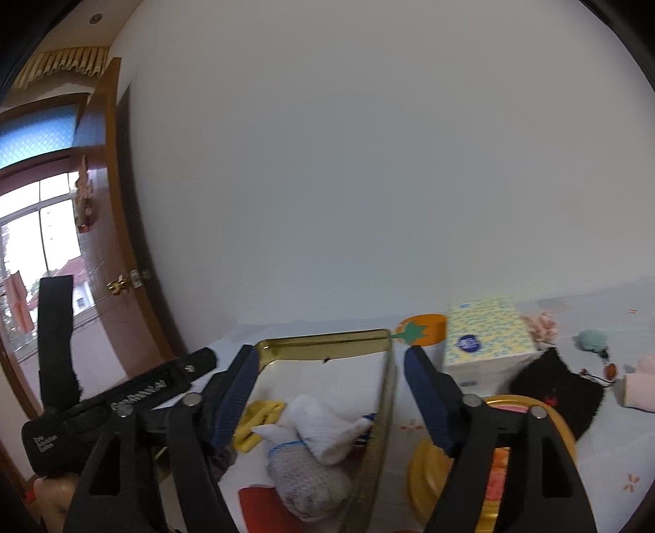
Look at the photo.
Prompt: Which is further into the scene, the spot at pixel <371, 248> or the spot at pixel <231, 222>?
Response: the spot at pixel <231, 222>

Prompt: In this picture, how far from the camera is the spot at pixel <136, 186>, in millimeters? No need to be exact. Don't use digits.
Response: six hundred twenty-four millimetres

Prompt: What's the distance from my viewpoint to the spot at pixel <329, 435>, in millimeters? No need to be exact. Don't use digits.
Response: one hundred fifty-three millimetres

Prompt: Estimate the distance that separates the spot at pixel <301, 322> and the spot at pixel <112, 322>. Give it in millimeters. No need to be exact. Don't use digits.
Response: eight hundred ninety-three millimetres

Prompt: Along the viewing direction, how far away is the spot at pixel <112, 322>, in millimeters? No need to be exact. Don't use digits.
Response: seven hundred sixty-three millimetres

